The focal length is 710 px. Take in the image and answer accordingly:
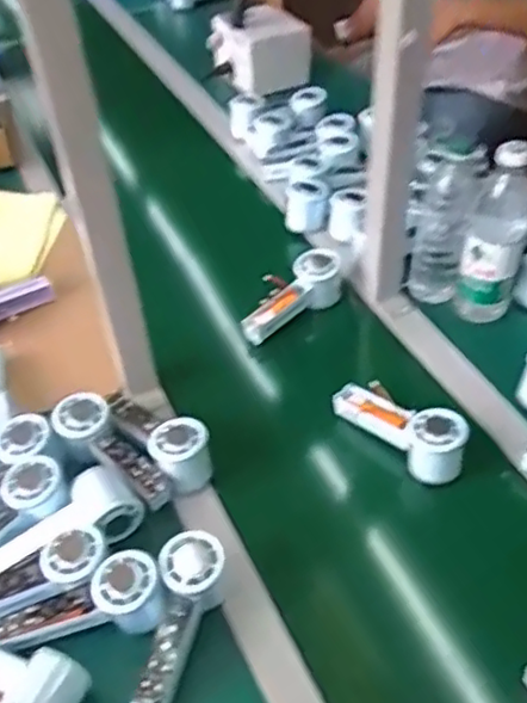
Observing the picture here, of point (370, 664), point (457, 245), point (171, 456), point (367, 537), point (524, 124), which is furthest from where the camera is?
point (524, 124)

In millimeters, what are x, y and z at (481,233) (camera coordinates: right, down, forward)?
(256, -138, 852)

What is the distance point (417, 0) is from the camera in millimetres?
683

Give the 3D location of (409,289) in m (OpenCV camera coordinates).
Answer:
(0.192, -0.081, 0.949)

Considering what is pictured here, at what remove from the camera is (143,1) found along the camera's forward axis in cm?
185.0

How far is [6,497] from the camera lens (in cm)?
68.6

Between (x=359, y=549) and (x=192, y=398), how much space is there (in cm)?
41.1

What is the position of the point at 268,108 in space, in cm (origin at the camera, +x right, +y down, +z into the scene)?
(0.9, -41.5, 124.6)

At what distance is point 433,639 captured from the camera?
1022 mm

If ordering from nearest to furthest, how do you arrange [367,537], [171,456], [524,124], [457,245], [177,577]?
1. [177,577]
2. [171,456]
3. [457,245]
4. [367,537]
5. [524,124]

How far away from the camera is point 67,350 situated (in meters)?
0.918

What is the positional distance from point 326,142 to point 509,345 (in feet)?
1.470

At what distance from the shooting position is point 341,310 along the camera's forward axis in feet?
3.142

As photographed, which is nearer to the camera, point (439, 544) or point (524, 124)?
point (439, 544)

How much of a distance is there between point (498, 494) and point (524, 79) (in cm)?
101.6

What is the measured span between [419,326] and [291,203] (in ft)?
0.883

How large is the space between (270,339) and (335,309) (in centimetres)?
10.6

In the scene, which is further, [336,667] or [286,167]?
[286,167]

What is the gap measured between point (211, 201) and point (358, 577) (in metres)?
1.110

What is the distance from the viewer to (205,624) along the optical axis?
64.8cm

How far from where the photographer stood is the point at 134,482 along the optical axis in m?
0.709

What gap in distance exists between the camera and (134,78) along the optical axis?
1.679 m

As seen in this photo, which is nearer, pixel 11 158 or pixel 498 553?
pixel 498 553
